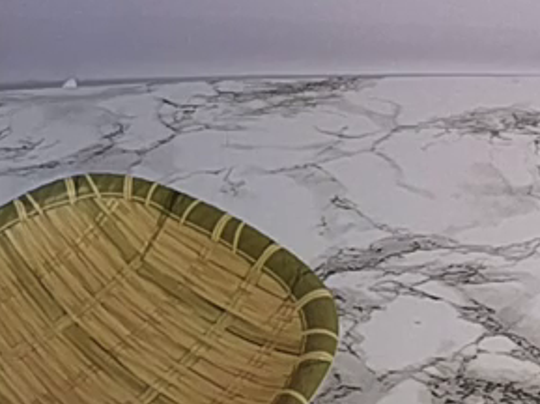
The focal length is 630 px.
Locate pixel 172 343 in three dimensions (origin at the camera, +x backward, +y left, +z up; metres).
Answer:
(-0.253, 0.039, -0.058)

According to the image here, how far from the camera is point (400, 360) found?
0.854 feet

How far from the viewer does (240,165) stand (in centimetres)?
37.0

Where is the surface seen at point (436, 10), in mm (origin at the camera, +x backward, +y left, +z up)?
(-467, -131, 148)

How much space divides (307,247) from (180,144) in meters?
0.118

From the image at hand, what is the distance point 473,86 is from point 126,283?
0.312m

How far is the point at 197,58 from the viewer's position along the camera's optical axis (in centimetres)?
47.5

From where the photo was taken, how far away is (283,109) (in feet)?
1.391

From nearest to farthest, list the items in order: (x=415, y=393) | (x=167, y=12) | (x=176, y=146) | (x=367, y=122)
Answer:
(x=415, y=393) → (x=176, y=146) → (x=367, y=122) → (x=167, y=12)

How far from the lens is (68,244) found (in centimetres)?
28.2

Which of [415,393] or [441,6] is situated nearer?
[415,393]

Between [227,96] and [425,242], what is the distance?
186mm

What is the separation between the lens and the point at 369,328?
275mm

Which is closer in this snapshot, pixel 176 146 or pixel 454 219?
pixel 454 219

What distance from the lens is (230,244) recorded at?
10.65 inches

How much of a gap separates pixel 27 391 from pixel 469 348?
7.34 inches

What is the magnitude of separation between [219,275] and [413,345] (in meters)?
0.090

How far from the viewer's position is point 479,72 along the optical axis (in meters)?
0.481

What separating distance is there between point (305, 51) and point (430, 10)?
0.343ft

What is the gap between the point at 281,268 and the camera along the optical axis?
256 millimetres

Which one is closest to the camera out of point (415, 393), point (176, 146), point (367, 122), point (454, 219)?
point (415, 393)

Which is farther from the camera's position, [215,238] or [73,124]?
[73,124]

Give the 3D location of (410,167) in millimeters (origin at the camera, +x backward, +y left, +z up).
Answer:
(-373, -84, 20)
